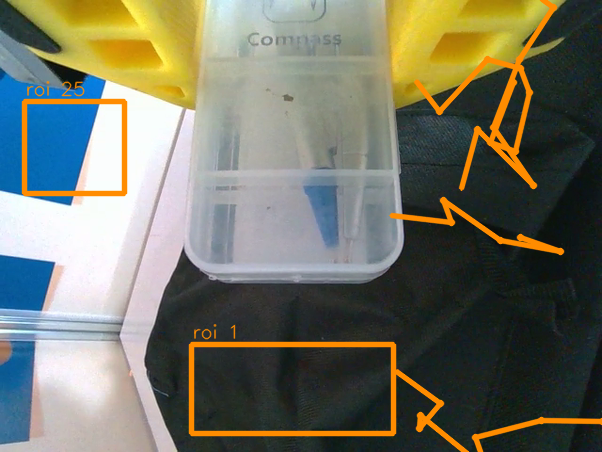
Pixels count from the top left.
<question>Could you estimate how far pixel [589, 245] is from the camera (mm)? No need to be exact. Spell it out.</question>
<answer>One hundred twenty-one millimetres</answer>
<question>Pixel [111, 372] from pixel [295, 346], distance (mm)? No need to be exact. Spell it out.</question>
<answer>Six hundred five millimetres</answer>
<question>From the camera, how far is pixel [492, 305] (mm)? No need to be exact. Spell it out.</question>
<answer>One hundred thirty-eight millimetres</answer>
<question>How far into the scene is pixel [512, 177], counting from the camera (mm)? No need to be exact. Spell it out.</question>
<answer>One hundred twenty-five millimetres</answer>
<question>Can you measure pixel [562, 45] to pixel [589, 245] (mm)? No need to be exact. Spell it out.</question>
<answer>Eighty millimetres</answer>
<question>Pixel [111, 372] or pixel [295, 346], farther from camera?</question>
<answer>Pixel [111, 372]</answer>
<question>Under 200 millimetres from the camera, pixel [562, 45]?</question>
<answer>Yes</answer>
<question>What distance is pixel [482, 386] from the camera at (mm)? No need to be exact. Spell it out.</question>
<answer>One hundred thirty-five millimetres</answer>
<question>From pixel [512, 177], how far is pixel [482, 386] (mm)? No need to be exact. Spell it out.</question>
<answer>Seventy-six millimetres</answer>
